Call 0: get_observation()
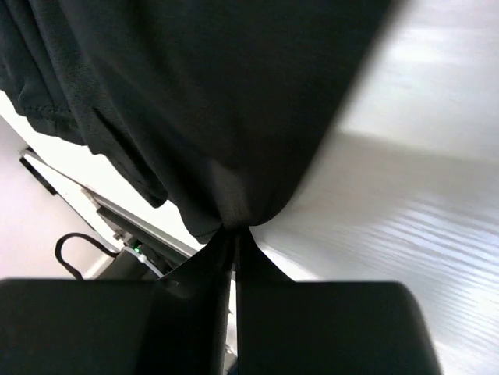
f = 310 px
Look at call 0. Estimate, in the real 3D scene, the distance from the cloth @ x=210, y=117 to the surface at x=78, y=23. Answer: about 0.059 meters
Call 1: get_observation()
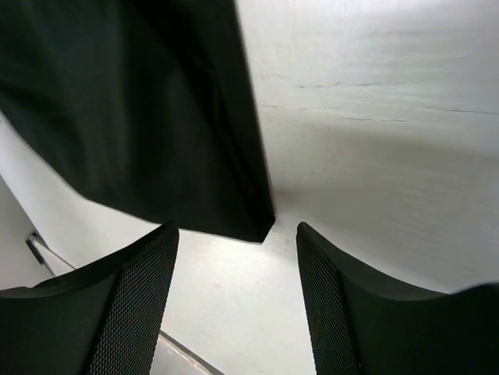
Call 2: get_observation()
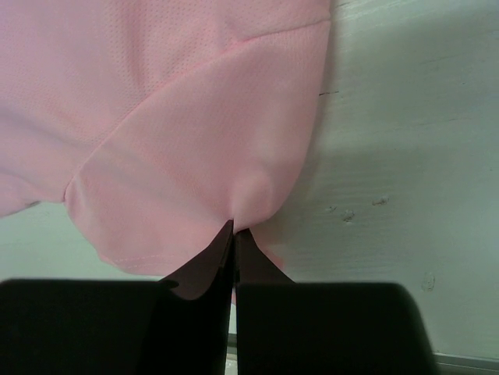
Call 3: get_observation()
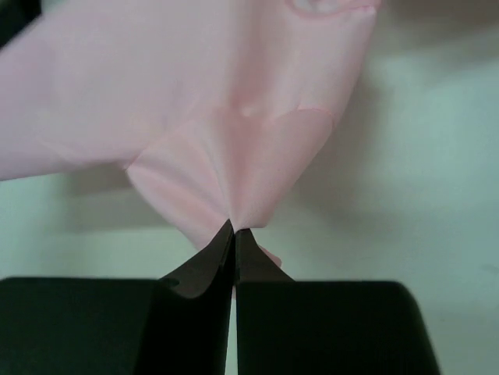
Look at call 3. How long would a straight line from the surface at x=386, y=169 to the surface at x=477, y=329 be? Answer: about 0.173 meters
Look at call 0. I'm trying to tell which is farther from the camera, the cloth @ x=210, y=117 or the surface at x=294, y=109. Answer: the cloth @ x=210, y=117
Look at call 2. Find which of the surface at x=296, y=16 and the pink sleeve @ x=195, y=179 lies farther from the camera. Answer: the pink sleeve @ x=195, y=179
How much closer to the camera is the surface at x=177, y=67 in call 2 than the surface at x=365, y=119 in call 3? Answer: 0.201 meters
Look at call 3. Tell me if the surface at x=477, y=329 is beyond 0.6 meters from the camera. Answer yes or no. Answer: no
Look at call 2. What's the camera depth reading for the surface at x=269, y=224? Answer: about 0.151 meters
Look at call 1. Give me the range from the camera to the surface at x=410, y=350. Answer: about 0.053 meters
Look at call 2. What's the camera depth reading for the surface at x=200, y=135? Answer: about 0.130 meters
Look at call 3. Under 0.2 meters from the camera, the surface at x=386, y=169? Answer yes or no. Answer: no
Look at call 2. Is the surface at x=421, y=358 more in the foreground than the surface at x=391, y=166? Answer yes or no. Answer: yes
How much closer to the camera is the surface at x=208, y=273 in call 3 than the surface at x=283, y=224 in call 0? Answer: 0.038 meters
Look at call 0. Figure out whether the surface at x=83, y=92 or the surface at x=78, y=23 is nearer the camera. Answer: the surface at x=78, y=23
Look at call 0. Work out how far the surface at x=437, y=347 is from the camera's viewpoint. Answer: about 0.114 meters
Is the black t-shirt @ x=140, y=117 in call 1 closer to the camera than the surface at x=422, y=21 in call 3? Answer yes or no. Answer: yes
